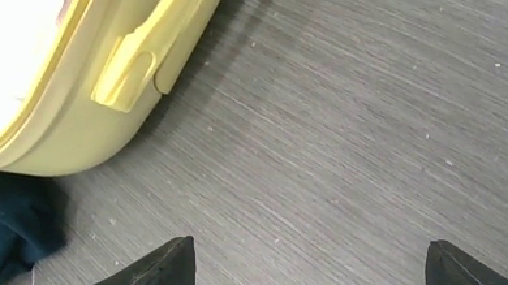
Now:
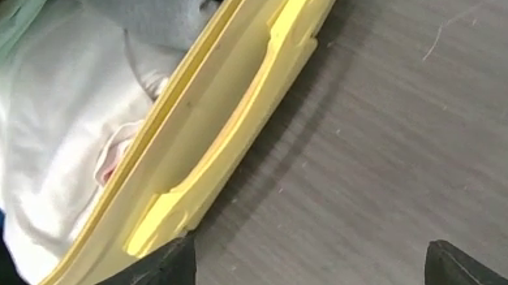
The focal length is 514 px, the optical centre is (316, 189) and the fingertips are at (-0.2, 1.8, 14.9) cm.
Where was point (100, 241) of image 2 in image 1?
[65, 80]
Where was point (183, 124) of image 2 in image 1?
out of view
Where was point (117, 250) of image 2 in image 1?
[85, 98]
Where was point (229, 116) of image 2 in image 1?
out of view
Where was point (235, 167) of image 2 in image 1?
[203, 24]
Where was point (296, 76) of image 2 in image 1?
out of view
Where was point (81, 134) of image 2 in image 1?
out of view
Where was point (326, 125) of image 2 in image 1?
out of view
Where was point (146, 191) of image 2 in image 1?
[109, 33]
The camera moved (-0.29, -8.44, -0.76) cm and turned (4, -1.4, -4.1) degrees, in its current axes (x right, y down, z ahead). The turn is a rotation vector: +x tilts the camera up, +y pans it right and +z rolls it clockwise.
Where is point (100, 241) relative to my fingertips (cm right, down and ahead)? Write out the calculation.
Match in image 1: (65, 80)
Lens distortion: small
Corrected for the turn = (65, 80) rotated by (-4, 1.4, 4.1) degrees = (90, 101)
Disparity in y = 101 − 241 = -140 px
Pixels from centre = 101 − 189 = -88 px
Depth = (focal length × move down − pixels from centre × move ahead) / disparity = (514 × (-8.44) − (-88) × (-0.76)) / (-140) = (-4338.16 − 66.88) / (-140) = -4405.04 / (-140) = 31.5 cm
Right of the camera = (x − centre x) × depth / focal length = (100 − 316) × 31.5 / 514 = -13.2 cm
Down from the camera = (y − centre y) × depth / focal length = (241 − 189) × 31.5 / 514 = 3.2 cm
Offset = (right, down, depth) − fingertips = (-13.2, 3.2, 31.5) − (-0.2, 1.8, 14.9) = (-13.0, 1.4, 16.6) cm
Between the fingers? no
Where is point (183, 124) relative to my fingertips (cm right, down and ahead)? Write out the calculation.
Match in image 1: out of view, so can't triangulate
Depth by eye ≈ 32.0 cm
Right of the camera = (x − centre x) × depth / focal length = (183 − 316) × 32.0 / 514 = -8.3 cm
Down from the camera = (y − centre y) × depth / focal length = (124 − 189) × 32.0 / 514 = -4.0 cm
Offset = (right, down, depth) − fingertips = (-8.3, -4.0, 32.0) − (-0.2, 1.8, 14.9) = (-8.1, -5.8, 17.1) cm
Between the fingers? no
